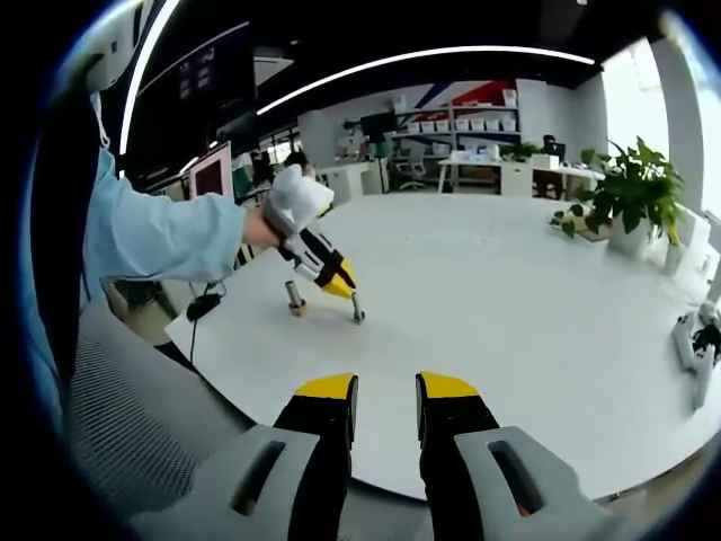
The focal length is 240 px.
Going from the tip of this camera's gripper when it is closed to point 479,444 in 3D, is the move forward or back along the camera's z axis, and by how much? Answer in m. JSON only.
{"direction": "back", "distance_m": 0.077}

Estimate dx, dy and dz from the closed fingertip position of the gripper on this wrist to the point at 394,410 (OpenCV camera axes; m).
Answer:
(0.010, 0.114, 0.119)

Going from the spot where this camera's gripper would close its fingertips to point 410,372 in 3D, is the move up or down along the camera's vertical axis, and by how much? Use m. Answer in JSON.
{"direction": "down", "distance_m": 0.084}

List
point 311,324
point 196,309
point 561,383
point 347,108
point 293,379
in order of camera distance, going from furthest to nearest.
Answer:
point 347,108 → point 196,309 → point 311,324 → point 293,379 → point 561,383

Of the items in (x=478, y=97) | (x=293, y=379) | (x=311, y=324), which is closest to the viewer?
(x=293, y=379)

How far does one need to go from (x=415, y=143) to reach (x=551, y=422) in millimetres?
6341

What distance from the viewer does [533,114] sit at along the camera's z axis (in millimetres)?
3684

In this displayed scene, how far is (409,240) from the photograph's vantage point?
67.7 centimetres

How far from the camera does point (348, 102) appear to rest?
16.804ft

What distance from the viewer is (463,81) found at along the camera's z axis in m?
4.18

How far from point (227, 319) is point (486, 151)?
3767mm

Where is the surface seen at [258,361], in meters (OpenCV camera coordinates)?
(-0.198, 0.155, 0.339)

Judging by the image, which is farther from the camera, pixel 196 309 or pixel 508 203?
pixel 508 203

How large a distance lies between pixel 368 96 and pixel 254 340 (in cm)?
655.8

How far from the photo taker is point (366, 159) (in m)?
4.75

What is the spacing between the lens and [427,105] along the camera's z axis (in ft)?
16.09

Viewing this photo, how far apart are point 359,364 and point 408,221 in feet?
1.97

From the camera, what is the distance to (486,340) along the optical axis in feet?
1.04

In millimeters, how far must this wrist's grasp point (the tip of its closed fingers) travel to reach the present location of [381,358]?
209

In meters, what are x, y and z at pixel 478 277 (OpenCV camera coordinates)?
(0.210, 0.019, 0.463)

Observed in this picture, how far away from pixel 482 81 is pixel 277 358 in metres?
6.49

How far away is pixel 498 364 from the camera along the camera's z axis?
0.903 ft

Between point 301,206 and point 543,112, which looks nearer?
point 301,206

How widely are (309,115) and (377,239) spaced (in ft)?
20.60

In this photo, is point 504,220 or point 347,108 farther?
point 347,108

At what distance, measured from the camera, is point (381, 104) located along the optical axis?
512.5cm

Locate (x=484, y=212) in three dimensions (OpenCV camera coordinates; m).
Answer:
(0.410, -0.214, 0.820)
